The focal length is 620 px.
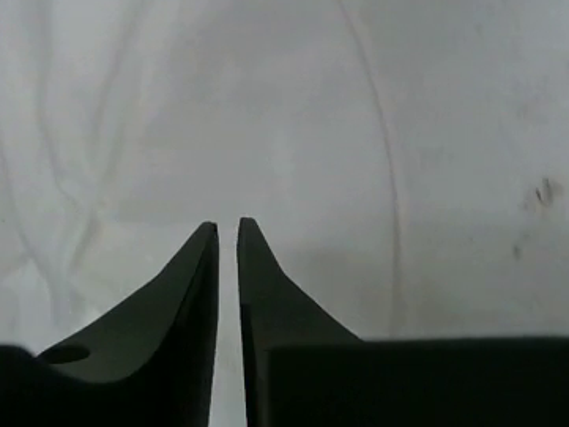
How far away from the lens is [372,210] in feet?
0.690

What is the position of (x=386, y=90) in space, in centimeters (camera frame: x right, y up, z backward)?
(3.4, 4.1, -20.5)

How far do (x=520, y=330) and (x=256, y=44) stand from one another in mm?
131

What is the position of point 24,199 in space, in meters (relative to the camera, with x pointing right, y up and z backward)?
(-0.127, 0.007, -0.297)

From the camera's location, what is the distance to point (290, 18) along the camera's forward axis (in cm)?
22.0

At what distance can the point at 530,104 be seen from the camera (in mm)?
184

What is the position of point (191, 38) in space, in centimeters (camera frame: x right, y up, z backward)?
(-3.7, 7.0, -24.2)

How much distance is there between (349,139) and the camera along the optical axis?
213mm

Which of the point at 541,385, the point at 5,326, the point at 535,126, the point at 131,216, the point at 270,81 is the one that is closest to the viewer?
the point at 541,385

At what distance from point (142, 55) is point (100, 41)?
27 millimetres

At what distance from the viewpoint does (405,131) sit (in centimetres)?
20.3

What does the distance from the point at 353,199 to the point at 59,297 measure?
6.11 inches

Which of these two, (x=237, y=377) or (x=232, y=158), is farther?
(x=232, y=158)

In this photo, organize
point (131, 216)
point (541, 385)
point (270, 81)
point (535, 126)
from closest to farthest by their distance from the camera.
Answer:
point (541, 385) → point (535, 126) → point (270, 81) → point (131, 216)

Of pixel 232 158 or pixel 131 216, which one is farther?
pixel 131 216

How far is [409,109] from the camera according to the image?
0.202 meters

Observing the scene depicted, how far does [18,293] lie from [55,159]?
2.82 inches

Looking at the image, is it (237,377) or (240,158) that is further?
(240,158)

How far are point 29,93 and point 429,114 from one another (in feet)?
0.646

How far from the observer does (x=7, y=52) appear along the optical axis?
0.299 metres

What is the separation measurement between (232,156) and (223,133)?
0.010 metres

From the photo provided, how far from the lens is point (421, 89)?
0.199 metres

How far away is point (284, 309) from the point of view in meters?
0.093
